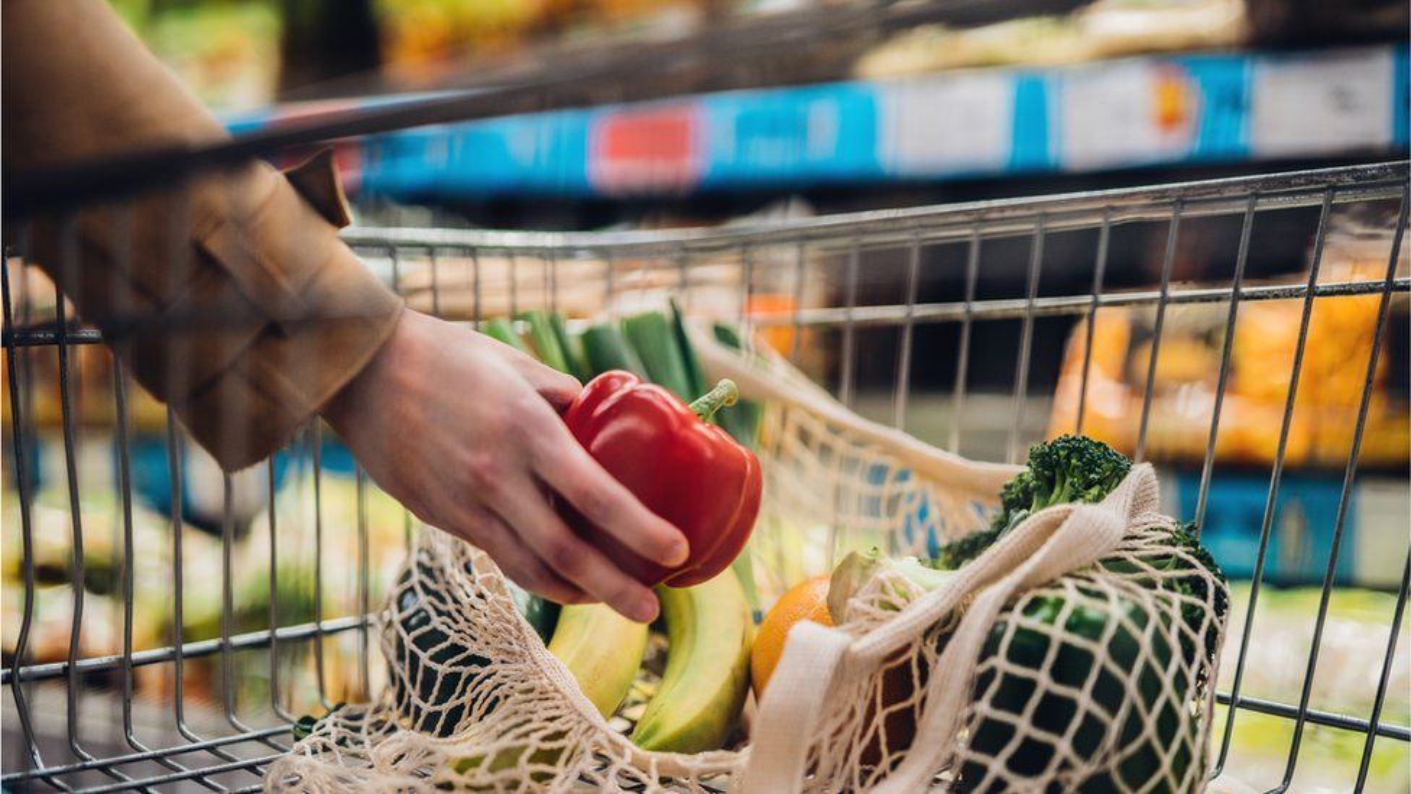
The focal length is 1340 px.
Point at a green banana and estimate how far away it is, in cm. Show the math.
Location: (589, 666)
Endpoints: (492, 773), (626, 619)
Apparent size = sqrt((626 - 492)^2 + (773 - 619)^2) = 204 px
True size: about 9.3 cm
Distance = focal length * true size / apparent size = 1340 * 9.3 / 204 = 61.1 cm
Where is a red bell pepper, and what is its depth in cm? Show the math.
Location: (667, 472)
Endpoints: (603, 373), (730, 561)
Apparent size = sqrt((730 - 603)^2 + (561 - 373)^2) = 227 px
True size: about 8.8 cm
Distance = focal length * true size / apparent size = 1340 * 8.8 / 227 = 51.9 cm
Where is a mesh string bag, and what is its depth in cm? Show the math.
Location: (836, 696)
Endpoints: (272, 768), (1219, 609)
Apparent size = sqrt((1219 - 272)^2 + (768 - 609)^2) = 960 px
True size: about 35.1 cm
Distance = focal length * true size / apparent size = 1340 * 35.1 / 960 = 49.0 cm
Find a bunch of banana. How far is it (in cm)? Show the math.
Location: (688, 663)
Endpoints: (550, 651), (748, 670)
Apparent size = sqrt((748 - 550)^2 + (670 - 651)^2) = 199 px
True size: about 9.1 cm
Distance = focal length * true size / apparent size = 1340 * 9.1 / 199 = 61.3 cm
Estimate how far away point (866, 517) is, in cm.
76.7
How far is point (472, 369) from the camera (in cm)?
44.6
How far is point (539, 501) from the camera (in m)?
0.436
